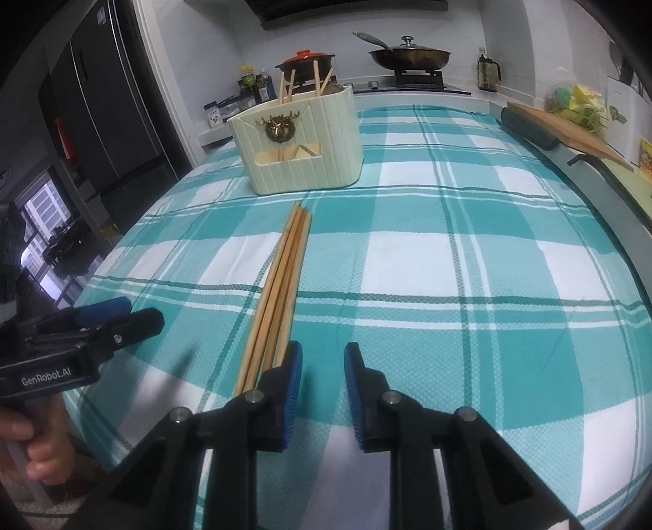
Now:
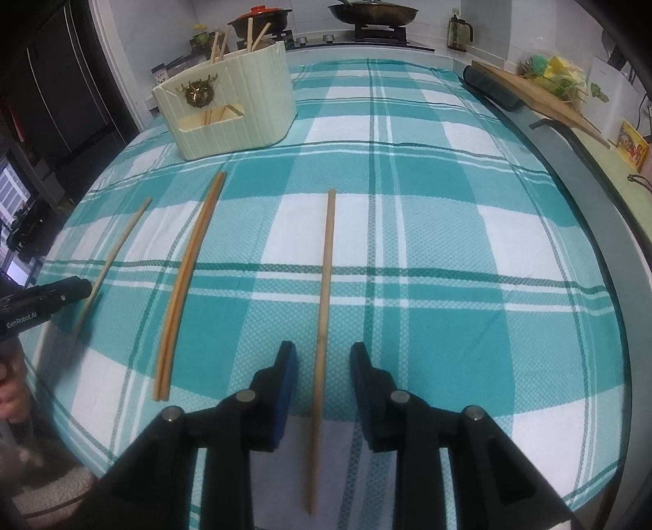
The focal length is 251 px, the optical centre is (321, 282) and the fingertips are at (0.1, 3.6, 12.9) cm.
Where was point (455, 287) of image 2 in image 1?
[529, 311]
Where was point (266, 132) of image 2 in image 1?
[344, 173]
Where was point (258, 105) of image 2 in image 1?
[338, 146]
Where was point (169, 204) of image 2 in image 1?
[247, 234]
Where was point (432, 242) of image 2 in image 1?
[507, 274]
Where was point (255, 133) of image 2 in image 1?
[333, 173]
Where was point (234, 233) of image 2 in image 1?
[328, 265]
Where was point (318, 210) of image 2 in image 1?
[406, 246]
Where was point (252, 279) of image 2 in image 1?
[354, 307]
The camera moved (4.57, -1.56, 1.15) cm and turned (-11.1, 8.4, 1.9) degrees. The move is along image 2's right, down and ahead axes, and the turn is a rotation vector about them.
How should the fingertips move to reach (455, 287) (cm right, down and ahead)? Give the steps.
Match in image 1: (529, 311)
Lens distortion: too large to triangulate
Depth by eye ≈ 15.1 cm
Right of the camera ≈ 9.0 cm
Down from the camera ≈ 0.3 cm
From the fingertips = (right, down, depth) − fingertips = (9.0, 0.3, 15.1) − (0.1, 3.6, 12.9) = (8.9, -3.3, 2.2) cm
Between the fingers? no
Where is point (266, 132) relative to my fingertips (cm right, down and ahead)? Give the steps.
Match in image 1: (344, 173)
Lens distortion: too large to triangulate
Depth by eye ≈ 25.1 cm
Right of the camera ≈ -6.4 cm
Down from the camera ≈ -17.5 cm
From the fingertips = (right, down, depth) − fingertips = (-6.4, -17.5, 25.1) − (0.1, 3.6, 12.9) = (-6.5, -21.1, 12.2) cm
Between the fingers? no
